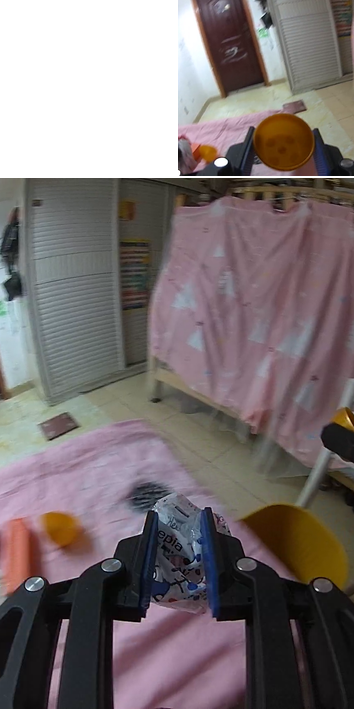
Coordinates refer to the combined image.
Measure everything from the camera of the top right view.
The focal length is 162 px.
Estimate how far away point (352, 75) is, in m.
2.238
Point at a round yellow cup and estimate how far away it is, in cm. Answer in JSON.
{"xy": [283, 149], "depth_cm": 10.6}
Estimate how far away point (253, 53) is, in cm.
265.1
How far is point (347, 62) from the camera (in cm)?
220.8
